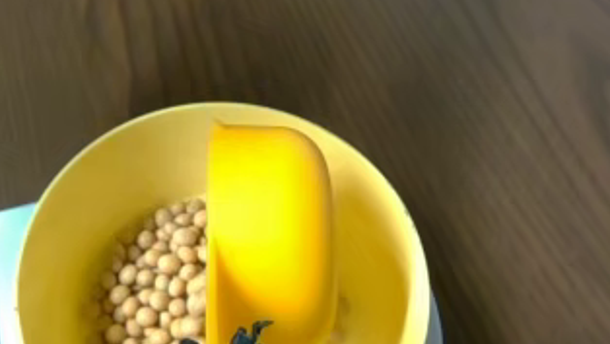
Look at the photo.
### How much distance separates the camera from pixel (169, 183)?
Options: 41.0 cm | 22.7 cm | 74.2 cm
22.7 cm

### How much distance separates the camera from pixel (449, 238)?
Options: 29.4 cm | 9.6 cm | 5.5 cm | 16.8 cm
29.4 cm

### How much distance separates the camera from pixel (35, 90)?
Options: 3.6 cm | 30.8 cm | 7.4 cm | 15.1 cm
30.8 cm

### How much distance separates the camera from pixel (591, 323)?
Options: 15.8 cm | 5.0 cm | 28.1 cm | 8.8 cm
28.1 cm

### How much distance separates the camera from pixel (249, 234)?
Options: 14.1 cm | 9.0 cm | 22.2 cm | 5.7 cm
14.1 cm

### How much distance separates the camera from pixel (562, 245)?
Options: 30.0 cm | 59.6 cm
30.0 cm

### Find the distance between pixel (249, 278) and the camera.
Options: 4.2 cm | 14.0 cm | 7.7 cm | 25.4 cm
14.0 cm

